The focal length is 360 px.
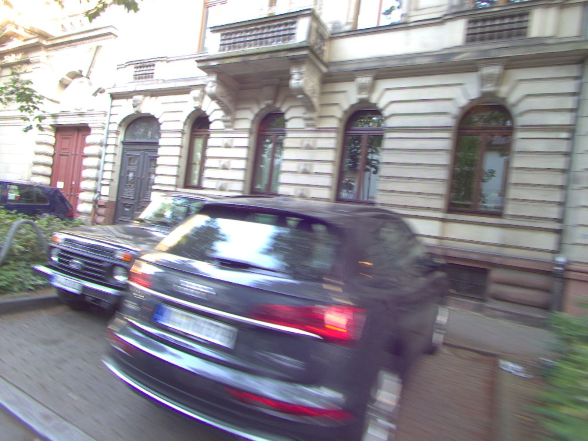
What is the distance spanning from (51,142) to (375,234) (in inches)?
641

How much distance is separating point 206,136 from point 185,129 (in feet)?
2.45

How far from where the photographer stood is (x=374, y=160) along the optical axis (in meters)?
12.9

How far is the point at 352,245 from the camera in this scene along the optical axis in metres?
2.24

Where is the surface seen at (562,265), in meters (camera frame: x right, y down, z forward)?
(4.57, 0.74, 6.10)

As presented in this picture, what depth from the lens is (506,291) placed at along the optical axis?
662 cm

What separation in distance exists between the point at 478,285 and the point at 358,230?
5929mm

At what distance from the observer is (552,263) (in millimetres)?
6290

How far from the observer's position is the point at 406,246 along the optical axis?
10.4ft

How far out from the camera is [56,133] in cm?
1496

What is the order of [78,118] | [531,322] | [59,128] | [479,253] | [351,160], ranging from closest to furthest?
[531,322] < [479,253] < [351,160] < [78,118] < [59,128]

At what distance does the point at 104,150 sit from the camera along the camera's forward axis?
12.7m

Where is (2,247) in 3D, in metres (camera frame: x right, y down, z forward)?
(-3.79, 0.34, 4.75)

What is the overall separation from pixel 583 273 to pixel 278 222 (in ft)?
20.6

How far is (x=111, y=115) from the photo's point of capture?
12786mm

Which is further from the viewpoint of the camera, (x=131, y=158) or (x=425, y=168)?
(x=131, y=158)

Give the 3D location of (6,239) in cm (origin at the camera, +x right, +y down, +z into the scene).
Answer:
(-415, 27, 527)

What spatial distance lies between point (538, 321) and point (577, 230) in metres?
1.65

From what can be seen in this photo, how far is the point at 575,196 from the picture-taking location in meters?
6.32

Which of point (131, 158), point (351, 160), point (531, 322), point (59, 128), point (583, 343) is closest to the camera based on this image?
point (583, 343)

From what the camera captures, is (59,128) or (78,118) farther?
(59,128)

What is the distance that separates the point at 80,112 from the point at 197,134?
621 cm

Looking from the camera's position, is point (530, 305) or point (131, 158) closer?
point (530, 305)
